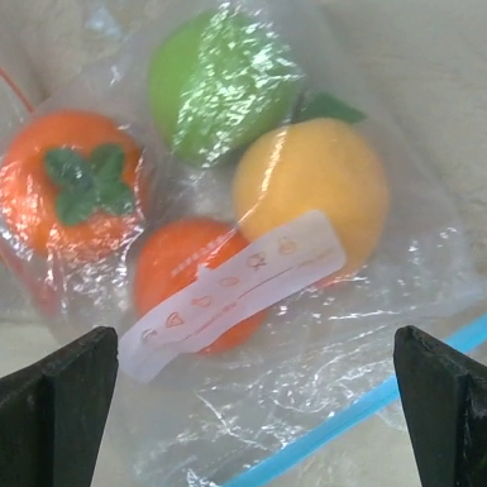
Pulling the blue zip strip to centre it in the picture: is the trailing edge its left or right side?
[A] left [B] right
B
Seen through the back of a slide of this image, which side holds the blue zip strip, right or left?
[A] right [B] left
B
